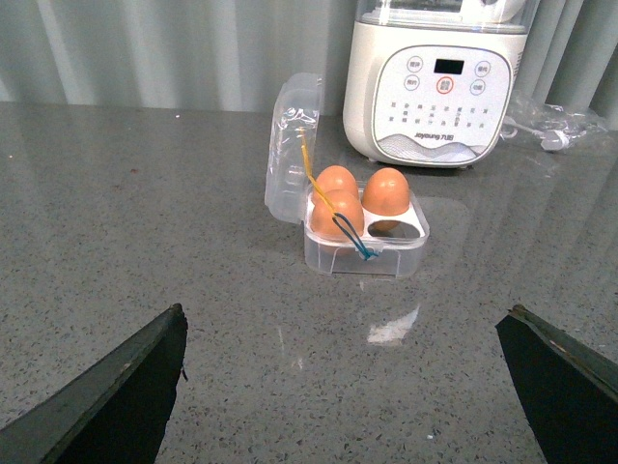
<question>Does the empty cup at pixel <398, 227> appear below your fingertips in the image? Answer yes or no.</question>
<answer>No.</answer>
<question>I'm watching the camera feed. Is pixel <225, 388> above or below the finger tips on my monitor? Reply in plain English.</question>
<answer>Pixel <225, 388> appears below the finger tips in the picture.</answer>
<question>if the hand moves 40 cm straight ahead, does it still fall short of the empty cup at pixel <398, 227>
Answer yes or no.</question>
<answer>no</answer>
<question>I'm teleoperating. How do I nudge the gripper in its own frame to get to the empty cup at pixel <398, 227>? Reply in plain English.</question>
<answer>It's 6.7 cm to the right, 8.6 cm down and 21.0 cm forward in the gripper's frame.</answer>
